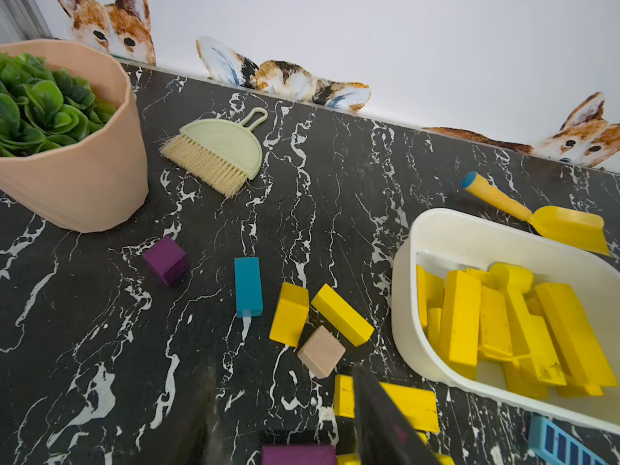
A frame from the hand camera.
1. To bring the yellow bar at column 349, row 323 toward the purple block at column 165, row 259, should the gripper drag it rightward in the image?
no
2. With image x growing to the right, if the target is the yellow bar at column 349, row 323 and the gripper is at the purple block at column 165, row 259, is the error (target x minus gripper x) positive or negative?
positive
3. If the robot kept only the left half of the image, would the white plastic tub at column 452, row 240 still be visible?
no
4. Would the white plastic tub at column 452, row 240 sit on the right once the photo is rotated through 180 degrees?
no
